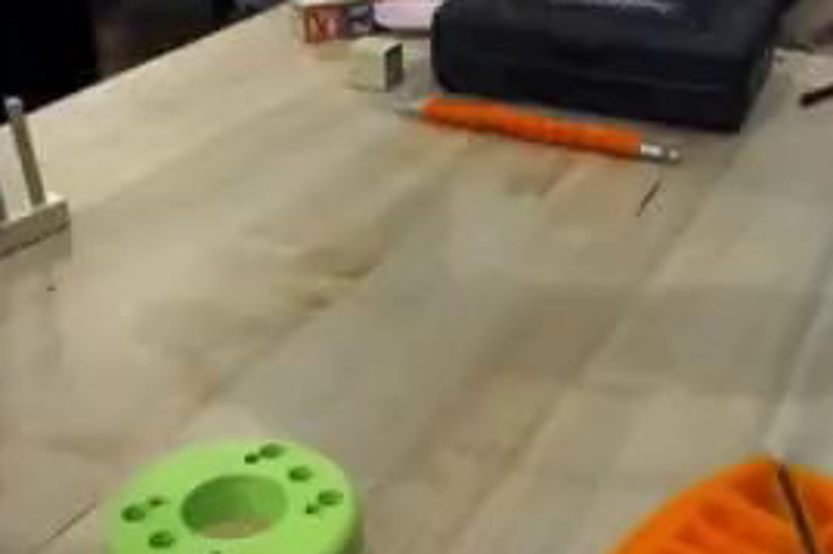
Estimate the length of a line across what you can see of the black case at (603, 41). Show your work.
Physical size ≈ 23.5 cm
Opposite edges: (435, 20), (769, 63)
Size in the image = √((769 − 435)² + (63 − 20)²) = 337 px
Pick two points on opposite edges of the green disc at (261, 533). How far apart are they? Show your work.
Physical size ≈ 8.6 cm
Opposite edges: (109, 533), (357, 533)
Size in the image = 357 − 109 = 248 px
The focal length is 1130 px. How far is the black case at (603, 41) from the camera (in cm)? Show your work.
Depth = focal length × physical size / size in the image = 1130 × 23.5 / 337 = 78.8 cm
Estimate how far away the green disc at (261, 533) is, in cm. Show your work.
Depth = focal length × physical size / size in the image = 1130 × 8.6 / 248 = 39.2 cm
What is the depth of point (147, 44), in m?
2.30
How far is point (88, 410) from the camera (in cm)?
48.9
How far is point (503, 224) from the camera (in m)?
0.66
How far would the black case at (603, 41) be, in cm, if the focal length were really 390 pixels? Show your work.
Depth = focal length × physical size / size in the image = 390 × 23.5 / 337 = 27.2 cm
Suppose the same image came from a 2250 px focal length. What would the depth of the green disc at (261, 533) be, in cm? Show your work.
Depth = focal length × physical size / size in the image = 2250 × 8.6 / 248 = 78.0 cm
